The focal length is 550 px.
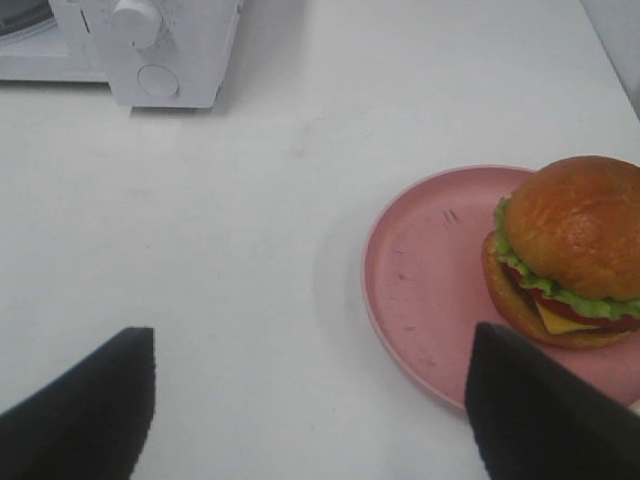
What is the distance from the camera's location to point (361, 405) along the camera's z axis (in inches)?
13.53

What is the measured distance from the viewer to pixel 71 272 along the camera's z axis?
0.41 meters

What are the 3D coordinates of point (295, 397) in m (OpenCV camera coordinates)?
(-0.015, 0.098, 0.347)

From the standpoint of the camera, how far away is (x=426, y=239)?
41.5 centimetres

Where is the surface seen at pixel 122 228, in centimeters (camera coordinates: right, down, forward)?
(-15.7, -0.9, 43.8)

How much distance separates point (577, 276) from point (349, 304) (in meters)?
0.15

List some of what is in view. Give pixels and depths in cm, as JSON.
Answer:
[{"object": "burger", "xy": [576, 253], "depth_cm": 28.8}, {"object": "plate", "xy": [432, 300], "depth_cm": 38.4}]

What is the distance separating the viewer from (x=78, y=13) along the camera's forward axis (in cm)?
43.0

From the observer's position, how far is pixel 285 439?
1.085 feet

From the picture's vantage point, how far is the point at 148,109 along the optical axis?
53.0 centimetres

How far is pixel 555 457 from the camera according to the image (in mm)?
87

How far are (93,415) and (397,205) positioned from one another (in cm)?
34.3

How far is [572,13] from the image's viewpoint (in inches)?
24.60

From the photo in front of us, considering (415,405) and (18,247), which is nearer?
(415,405)

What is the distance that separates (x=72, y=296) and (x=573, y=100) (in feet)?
1.55

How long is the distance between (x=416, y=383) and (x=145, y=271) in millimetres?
212

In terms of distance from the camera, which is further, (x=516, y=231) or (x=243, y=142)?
(x=243, y=142)

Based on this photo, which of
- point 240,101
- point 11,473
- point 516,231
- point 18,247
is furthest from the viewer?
point 240,101
